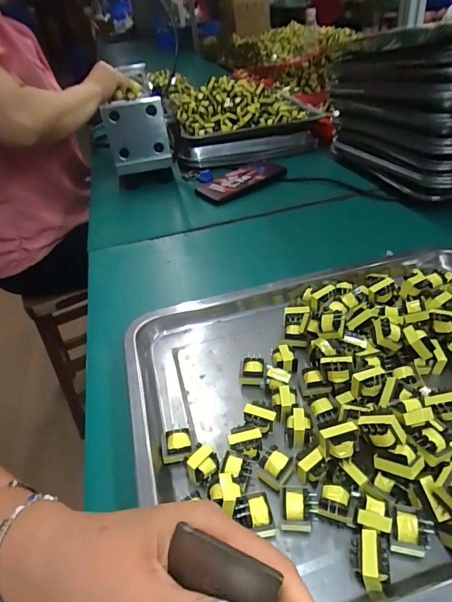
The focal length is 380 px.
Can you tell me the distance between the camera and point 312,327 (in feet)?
1.13

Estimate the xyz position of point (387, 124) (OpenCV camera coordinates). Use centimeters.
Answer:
(23.5, -25.6, 55.5)

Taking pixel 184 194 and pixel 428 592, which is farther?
pixel 184 194

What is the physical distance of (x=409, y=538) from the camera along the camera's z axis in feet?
0.73

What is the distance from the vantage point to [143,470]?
10.56 inches

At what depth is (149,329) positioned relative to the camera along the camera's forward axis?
37.9 centimetres

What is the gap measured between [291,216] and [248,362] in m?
0.32

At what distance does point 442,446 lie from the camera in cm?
24.4

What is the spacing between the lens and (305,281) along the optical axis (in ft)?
1.37

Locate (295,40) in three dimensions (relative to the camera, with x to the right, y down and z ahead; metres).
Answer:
(0.314, -1.177, 1.727)

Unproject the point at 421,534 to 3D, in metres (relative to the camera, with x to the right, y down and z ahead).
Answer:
(0.112, 0.134, 0.220)

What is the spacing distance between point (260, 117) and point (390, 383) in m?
0.67

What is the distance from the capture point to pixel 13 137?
0.60 m

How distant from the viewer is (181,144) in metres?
0.73

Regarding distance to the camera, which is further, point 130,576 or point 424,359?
point 424,359

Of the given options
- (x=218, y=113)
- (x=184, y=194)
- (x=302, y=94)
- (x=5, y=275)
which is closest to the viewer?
(x=184, y=194)

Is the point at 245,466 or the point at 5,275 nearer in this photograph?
the point at 245,466

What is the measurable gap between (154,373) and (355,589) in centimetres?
21.7

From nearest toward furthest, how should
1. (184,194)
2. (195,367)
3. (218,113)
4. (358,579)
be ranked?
(358,579), (195,367), (184,194), (218,113)

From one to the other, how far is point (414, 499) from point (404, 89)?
1.574 ft

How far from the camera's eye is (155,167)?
0.70m

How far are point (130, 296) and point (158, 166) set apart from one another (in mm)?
337

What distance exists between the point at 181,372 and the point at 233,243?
24.4cm
